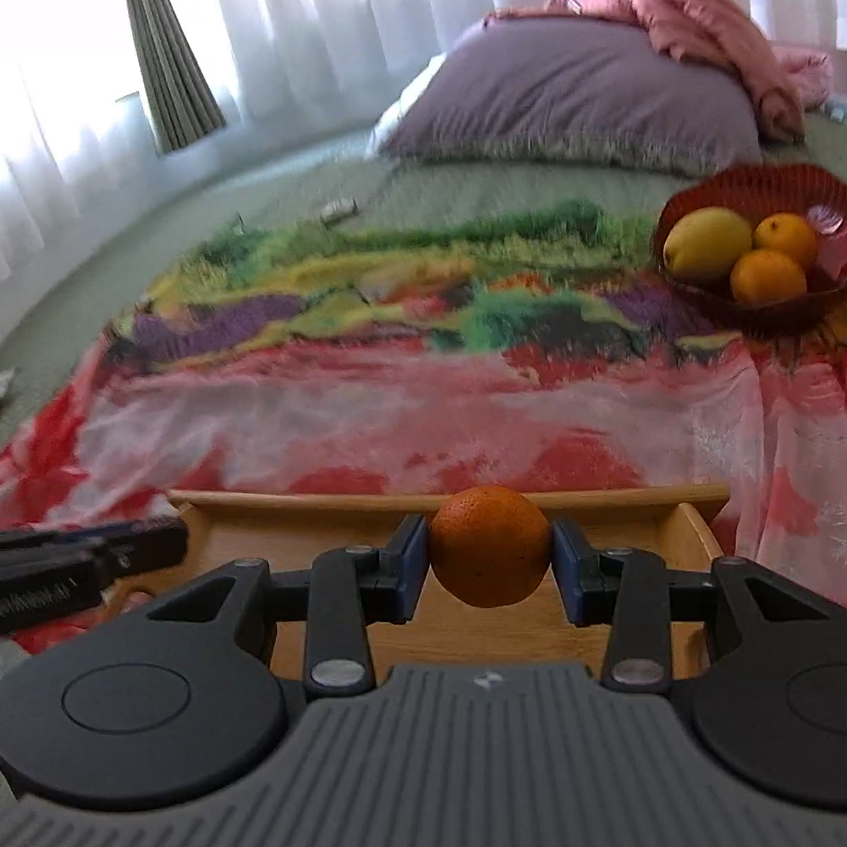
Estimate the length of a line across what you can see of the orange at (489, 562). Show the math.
Physical size ≈ 3.3 cm
Edges: (489, 485), (489, 608)
Apparent size = 608 - 485 = 123 px
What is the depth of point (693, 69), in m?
0.65
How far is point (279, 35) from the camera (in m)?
1.22
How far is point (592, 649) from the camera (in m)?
0.23
